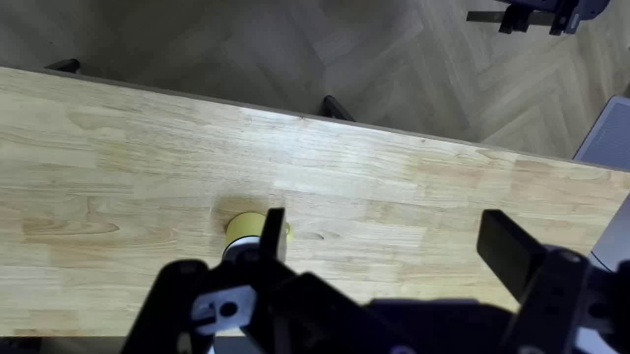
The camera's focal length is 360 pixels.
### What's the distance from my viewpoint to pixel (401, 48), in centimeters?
129.6

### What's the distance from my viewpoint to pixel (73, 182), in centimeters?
57.8

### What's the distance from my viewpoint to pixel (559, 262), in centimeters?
11.2

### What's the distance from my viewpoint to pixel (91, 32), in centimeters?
110.0

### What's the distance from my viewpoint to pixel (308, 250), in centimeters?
73.3

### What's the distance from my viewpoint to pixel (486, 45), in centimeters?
135.6

